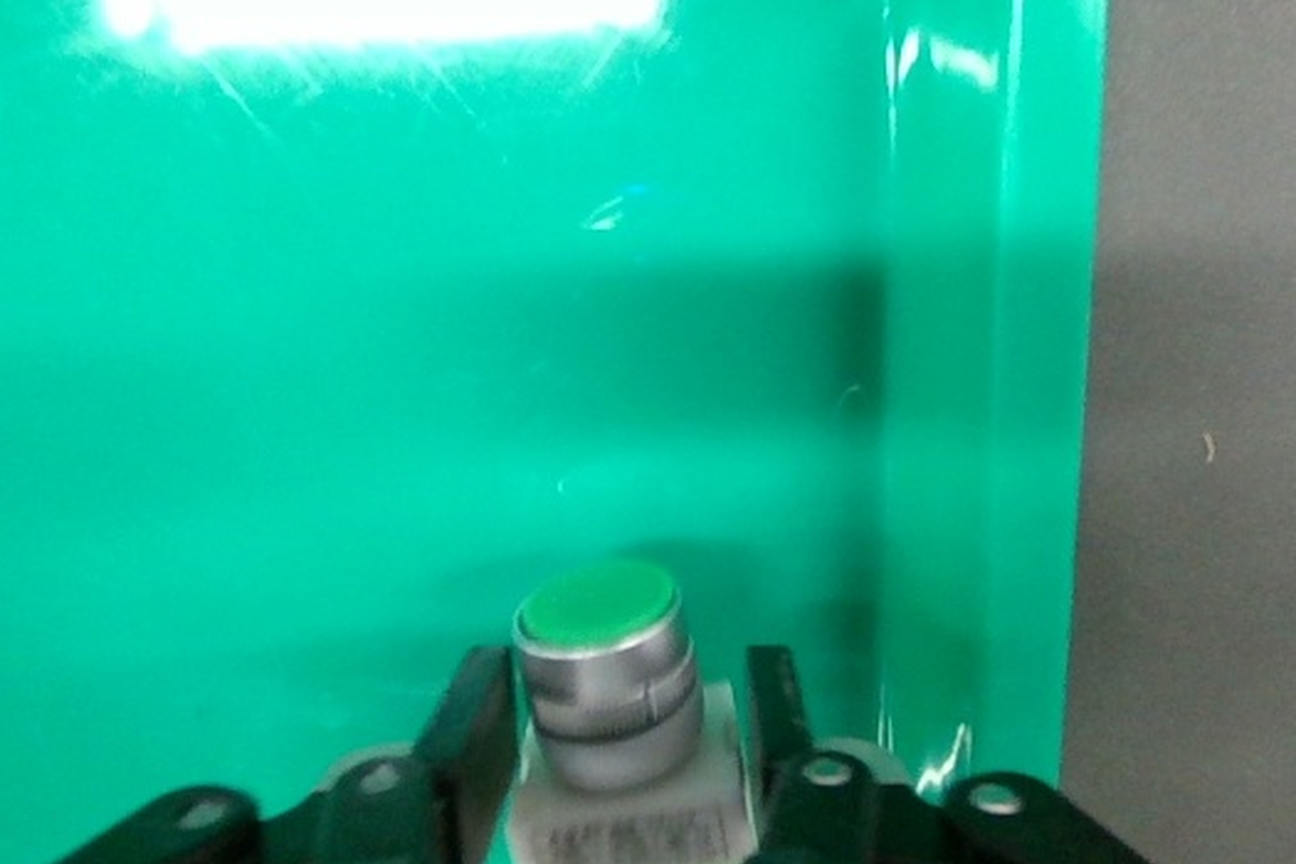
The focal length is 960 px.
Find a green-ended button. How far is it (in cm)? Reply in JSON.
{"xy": [603, 603], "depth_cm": 14.3}
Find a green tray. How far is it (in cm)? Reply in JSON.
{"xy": [445, 191], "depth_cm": 16.1}
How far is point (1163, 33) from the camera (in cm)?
15.9
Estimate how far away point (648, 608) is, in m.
0.14
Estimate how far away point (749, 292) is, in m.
0.17
